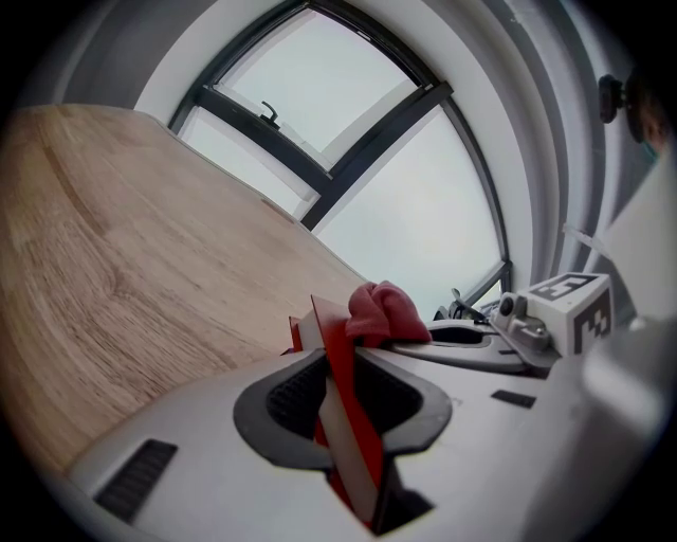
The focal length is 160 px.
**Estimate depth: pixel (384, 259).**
around 1034 mm

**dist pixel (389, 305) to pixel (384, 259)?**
around 959 mm

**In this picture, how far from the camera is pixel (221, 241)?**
around 185 mm

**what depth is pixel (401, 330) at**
around 110 mm

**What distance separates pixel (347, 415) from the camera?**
around 81 mm

